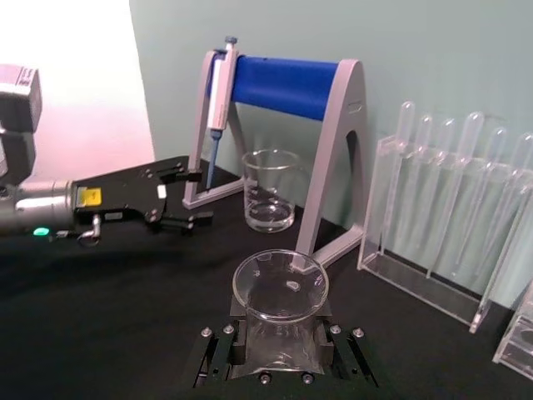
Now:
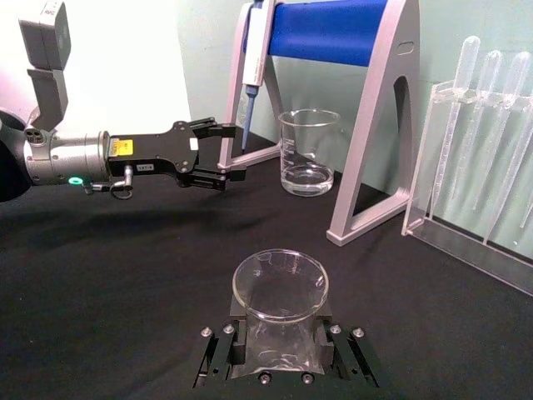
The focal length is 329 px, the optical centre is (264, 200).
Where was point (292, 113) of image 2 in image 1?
[255, 153]
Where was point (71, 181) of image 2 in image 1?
[36, 232]
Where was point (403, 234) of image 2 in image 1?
[358, 269]
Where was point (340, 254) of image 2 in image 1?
hidden
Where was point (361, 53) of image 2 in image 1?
[316, 108]
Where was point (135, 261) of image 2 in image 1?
[101, 307]
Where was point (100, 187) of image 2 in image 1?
[65, 234]
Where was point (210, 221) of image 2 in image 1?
[176, 261]
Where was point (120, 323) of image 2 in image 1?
[88, 376]
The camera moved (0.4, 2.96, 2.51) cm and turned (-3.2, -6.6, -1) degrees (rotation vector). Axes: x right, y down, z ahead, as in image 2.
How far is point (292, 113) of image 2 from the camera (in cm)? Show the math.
Same point in image 1: (255, 153)
Lens distortion: small
Without the rotation = (255, 153) rotated by (3.2, 6.6, 1) degrees = (294, 134)
Disparity in y = 134 - 113 = 21 px
Pixels from centre = 134 - 200 = -66 px
Depth = (focal length * move down - pixels from centre * move ahead) / disparity = (329 * 2.96 - (-66) * 2.51) / 21 = (973.84 - (-165.66)) / 21 = 1139.5 / 21 = 54.3 cm
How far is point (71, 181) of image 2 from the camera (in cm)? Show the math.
Same point in image 1: (36, 232)
Lens distortion: small
Without the rotation = (36, 232) rotated by (3.2, 6.6, 1) degrees = (88, 209)
Disparity in y = 209 - 181 = 28 px
Pixels from centre = 209 - 200 = 9 px
Depth = (focal length * move down - pixels from centre * move ahead) / disparity = (329 * 2.96 - 9 * 2.51) / 28 = (973.84 - 22.59) / 28 = 951.25 / 28 = 34.0 cm
